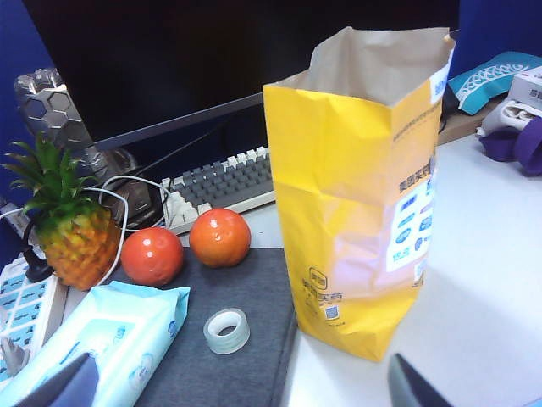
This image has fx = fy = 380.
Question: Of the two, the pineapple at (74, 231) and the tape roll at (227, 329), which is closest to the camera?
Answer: the tape roll

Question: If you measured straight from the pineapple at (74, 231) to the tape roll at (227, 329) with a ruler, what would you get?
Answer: 9.9 in

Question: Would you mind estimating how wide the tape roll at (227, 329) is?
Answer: 1.8 in

